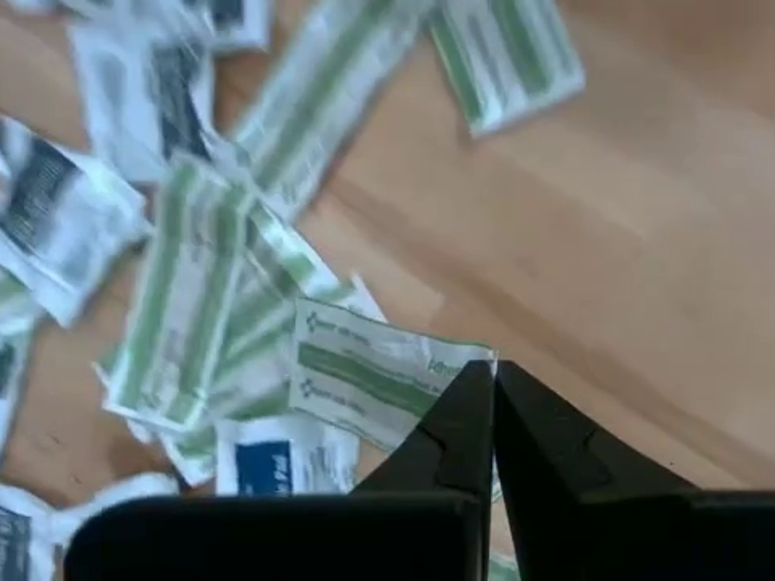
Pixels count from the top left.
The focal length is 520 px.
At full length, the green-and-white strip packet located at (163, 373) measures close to 84 millimeters.
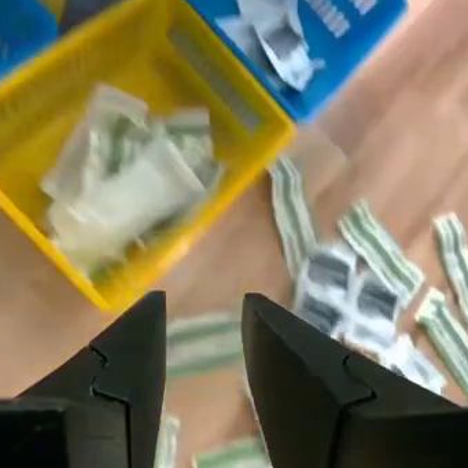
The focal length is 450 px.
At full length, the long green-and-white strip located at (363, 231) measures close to 83 millimeters.
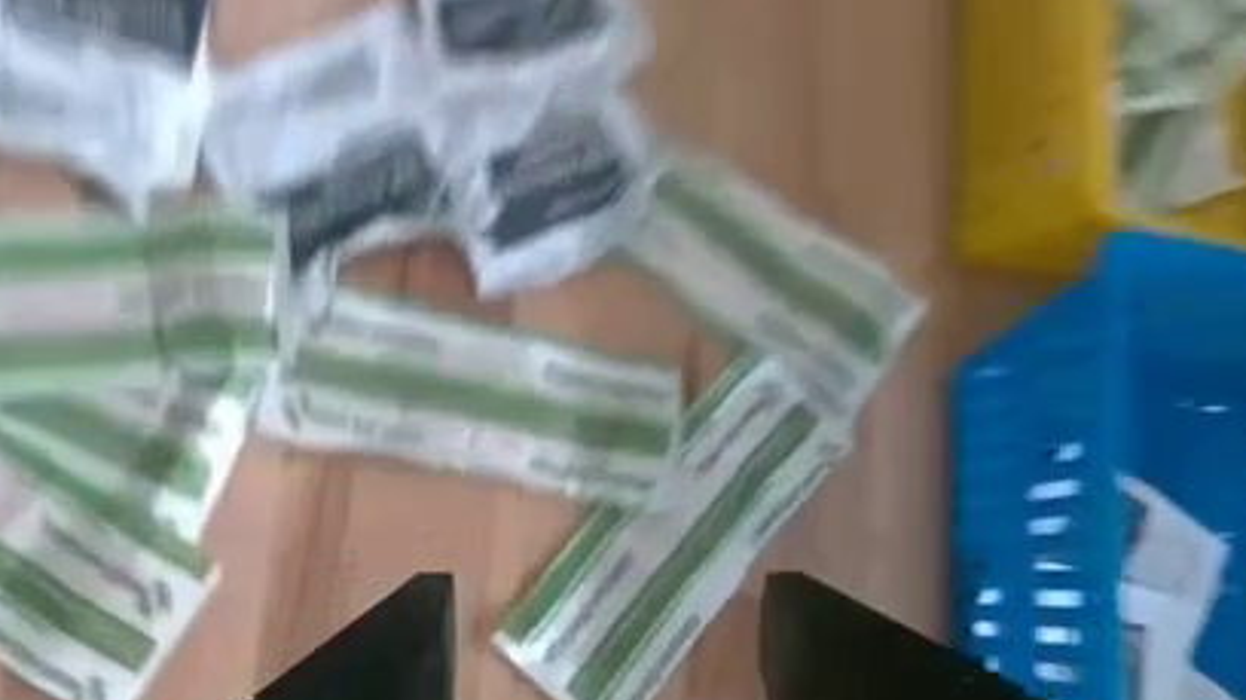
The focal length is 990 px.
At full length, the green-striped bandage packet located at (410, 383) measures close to 82 millimeters.
